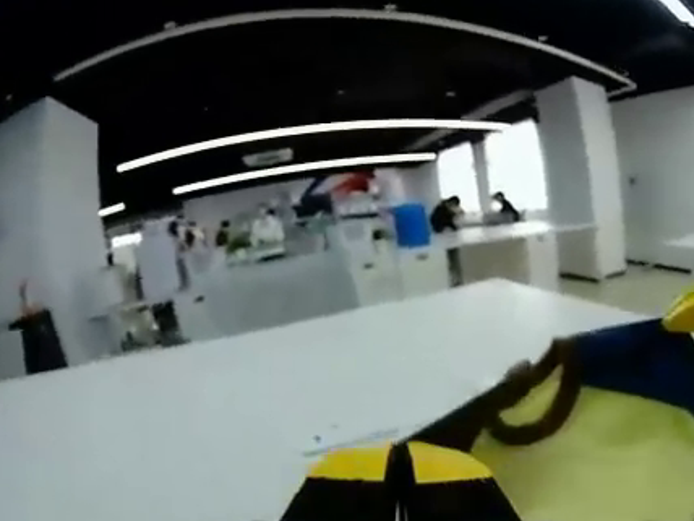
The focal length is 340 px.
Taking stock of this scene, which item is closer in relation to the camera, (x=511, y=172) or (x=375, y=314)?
(x=375, y=314)

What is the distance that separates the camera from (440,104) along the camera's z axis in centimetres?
456.9

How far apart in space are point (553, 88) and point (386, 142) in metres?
3.24

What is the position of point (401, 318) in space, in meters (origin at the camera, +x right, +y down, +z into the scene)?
(0.132, 0.142, 0.828)

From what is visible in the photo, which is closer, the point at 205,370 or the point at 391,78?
the point at 205,370

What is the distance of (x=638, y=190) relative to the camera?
3.22 meters

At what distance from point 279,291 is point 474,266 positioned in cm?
250.6

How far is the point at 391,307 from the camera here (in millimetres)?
943

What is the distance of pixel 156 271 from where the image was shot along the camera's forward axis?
2126 mm

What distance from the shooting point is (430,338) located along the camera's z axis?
0.67 meters

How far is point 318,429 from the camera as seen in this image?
42.3 centimetres

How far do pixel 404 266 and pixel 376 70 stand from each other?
250.1 cm

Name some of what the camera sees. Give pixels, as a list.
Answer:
- table (107, 468)

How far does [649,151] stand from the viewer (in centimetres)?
293.9

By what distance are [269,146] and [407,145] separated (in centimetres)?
250.3

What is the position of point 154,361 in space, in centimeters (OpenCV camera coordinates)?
(-53.6, 25.3, 81.0)

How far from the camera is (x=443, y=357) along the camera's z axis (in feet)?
1.87

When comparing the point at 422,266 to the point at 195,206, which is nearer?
the point at 422,266
